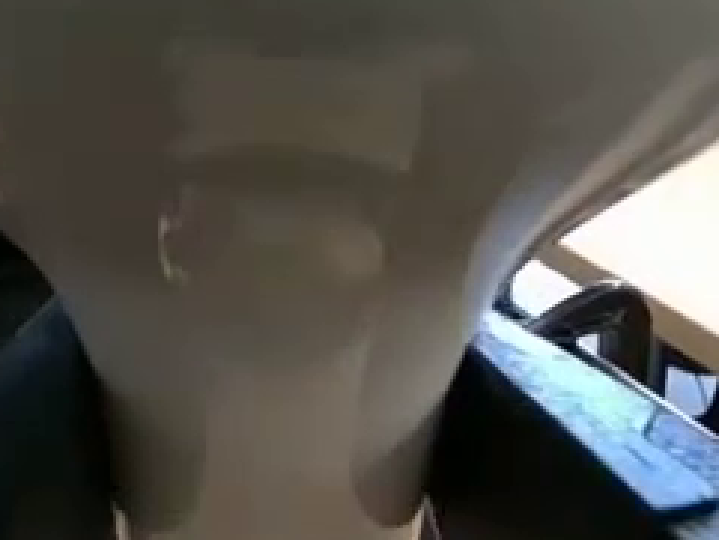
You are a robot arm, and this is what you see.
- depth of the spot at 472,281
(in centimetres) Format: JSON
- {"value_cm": 7.3}
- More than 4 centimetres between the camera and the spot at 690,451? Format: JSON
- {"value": true}
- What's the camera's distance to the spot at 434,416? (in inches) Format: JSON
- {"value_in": 3.5}
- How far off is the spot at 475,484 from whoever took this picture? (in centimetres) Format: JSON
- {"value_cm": 9.0}
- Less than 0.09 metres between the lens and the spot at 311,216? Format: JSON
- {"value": true}
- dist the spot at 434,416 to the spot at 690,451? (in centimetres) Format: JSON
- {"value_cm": 2.2}
